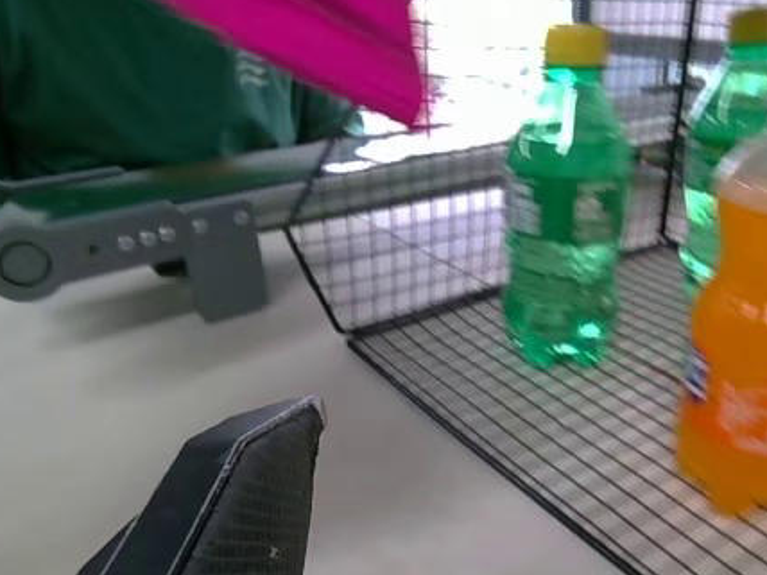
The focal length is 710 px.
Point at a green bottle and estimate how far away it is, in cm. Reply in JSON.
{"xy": [568, 156], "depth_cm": 31.7}
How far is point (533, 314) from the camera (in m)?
0.355
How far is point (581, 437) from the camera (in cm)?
32.2
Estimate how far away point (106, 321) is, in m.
0.427
